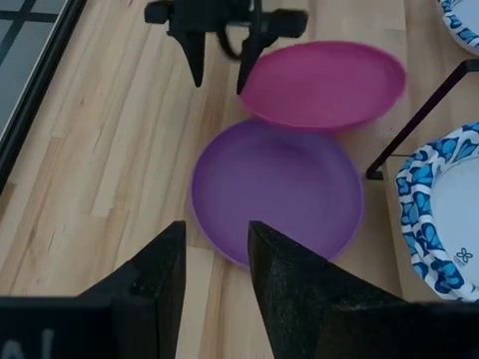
<question>If I pad the canvas so the blue-rimmed plate near (453, 188) ends up centred, which side needs the extra padding, left or right?</question>
<answer>Right.</answer>
<question>Laying a cloth over one half of the frame, left or right, which half leaves the part of the blue-rimmed plate near (453, 188) uncovered?</question>
<answer>Left.</answer>
